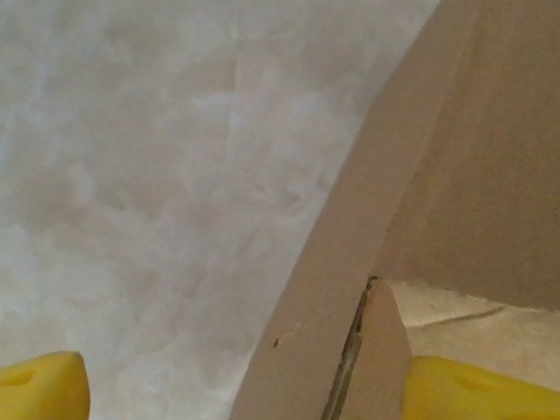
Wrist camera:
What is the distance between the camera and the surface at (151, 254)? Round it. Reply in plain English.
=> Depth: 30 centimetres.
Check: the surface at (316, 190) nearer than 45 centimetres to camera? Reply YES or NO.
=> YES
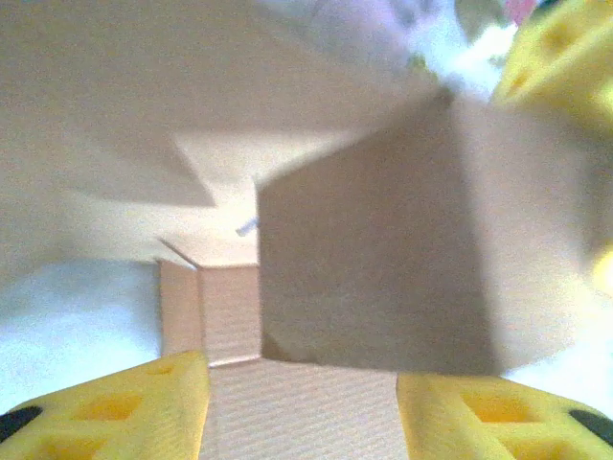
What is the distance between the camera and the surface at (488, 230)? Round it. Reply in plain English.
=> Depth: 6 centimetres.
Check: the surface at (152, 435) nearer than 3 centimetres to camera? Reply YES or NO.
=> NO
